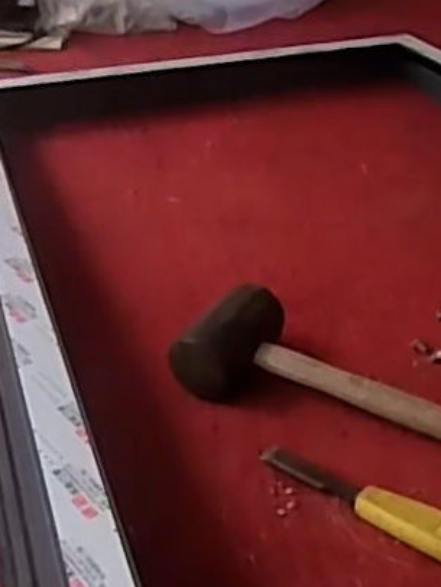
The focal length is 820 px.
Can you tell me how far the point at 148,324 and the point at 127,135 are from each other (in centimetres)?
43.9

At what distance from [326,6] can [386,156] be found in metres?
0.636

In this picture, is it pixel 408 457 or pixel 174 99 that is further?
pixel 174 99

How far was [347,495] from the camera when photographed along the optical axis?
569mm

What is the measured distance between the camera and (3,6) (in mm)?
1503

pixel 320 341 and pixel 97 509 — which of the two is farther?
pixel 320 341

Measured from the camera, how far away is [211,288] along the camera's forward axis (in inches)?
31.29

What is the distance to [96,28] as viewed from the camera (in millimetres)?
1504

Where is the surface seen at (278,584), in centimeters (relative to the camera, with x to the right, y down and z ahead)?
(3.6, 18.2, 50.1)

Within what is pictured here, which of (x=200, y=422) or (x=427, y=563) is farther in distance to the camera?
(x=200, y=422)

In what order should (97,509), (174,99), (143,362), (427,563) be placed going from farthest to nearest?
(174,99) > (143,362) > (427,563) > (97,509)

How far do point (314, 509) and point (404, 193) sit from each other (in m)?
0.521

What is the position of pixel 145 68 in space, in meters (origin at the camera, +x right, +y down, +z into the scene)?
(-0.107, -0.321, 1.227)

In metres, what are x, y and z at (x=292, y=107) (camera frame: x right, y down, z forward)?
(0.102, -0.258, 1.184)

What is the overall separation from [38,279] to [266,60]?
2.304 ft

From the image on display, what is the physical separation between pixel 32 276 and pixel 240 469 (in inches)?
9.28

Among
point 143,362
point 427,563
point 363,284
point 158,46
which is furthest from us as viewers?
point 158,46

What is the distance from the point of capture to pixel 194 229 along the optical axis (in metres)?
0.902

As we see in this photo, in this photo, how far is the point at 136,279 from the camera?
79.1 cm

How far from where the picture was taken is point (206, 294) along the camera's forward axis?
78.5 cm

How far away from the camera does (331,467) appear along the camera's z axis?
606mm

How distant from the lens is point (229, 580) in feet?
1.655

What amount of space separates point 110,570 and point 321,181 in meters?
0.691
